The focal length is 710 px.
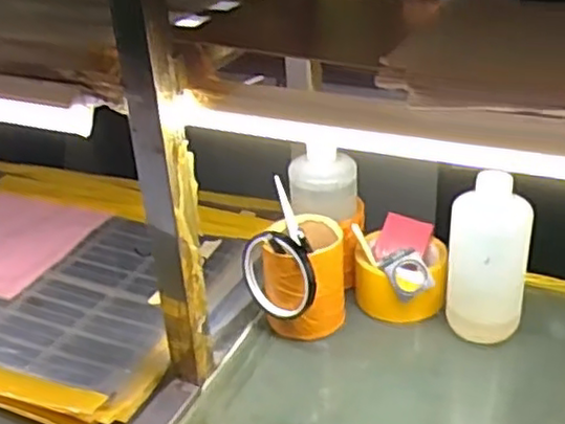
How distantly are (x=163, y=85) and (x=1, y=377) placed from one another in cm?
32.1

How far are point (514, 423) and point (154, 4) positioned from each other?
459 mm

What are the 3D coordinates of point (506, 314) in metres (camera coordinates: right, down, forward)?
(0.214, 0.098, 0.678)

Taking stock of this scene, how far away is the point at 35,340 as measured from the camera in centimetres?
72.9

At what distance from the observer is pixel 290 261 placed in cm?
68.3

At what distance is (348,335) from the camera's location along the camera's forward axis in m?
0.768

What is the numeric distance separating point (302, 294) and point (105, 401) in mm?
203

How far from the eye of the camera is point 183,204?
0.594m

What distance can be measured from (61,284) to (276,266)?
27.0 centimetres

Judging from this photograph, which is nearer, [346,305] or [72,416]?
[72,416]

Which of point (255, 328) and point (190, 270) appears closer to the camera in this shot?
point (190, 270)

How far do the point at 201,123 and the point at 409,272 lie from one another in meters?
0.263

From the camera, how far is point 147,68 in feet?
1.728

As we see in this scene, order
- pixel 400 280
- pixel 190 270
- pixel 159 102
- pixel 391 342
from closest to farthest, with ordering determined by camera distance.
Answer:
1. pixel 159 102
2. pixel 190 270
3. pixel 400 280
4. pixel 391 342

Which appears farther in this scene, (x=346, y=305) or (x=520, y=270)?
(x=346, y=305)

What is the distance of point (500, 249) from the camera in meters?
0.655

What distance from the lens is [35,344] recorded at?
729 millimetres

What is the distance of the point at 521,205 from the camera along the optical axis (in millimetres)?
652

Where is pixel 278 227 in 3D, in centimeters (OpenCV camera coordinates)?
(-0.4, 1.6, 74.1)

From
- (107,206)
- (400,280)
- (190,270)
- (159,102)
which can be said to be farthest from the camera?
(107,206)

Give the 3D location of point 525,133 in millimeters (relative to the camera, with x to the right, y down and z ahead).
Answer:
(215, -70, 628)

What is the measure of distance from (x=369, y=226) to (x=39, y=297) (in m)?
0.374

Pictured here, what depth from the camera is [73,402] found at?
25.31 inches
